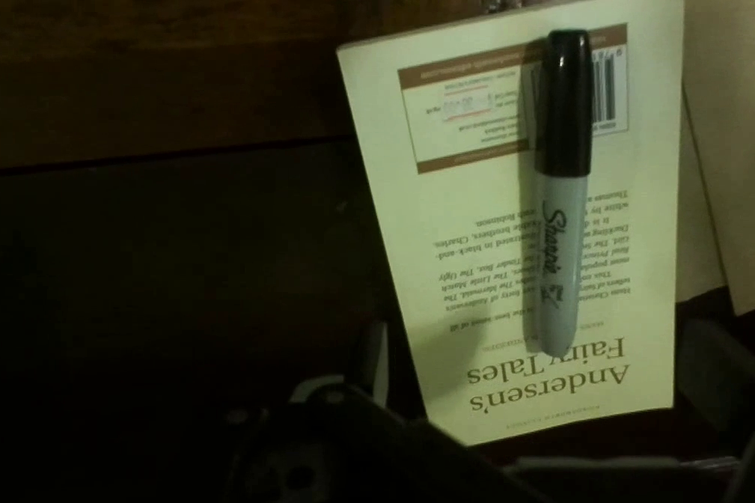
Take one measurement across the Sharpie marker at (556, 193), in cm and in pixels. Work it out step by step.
True span ≈ 1.8 cm
Endpoints: (539, 193), (586, 194)
Apparent span = √((586 - 539)² + (194 - 193)²) = 47 px
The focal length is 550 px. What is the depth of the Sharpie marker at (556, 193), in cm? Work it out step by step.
Depth = focal length · true span / apparent span = 550 · 1.8 / 47 = 21.1 cm
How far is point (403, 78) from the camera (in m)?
0.199
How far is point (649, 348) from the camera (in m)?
0.270
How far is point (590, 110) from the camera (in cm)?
19.8
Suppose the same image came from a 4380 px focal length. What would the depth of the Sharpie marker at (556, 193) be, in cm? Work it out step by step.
Depth = focal length · true span / apparent span = 4380 · 1.8 / 47 = 167.7 cm
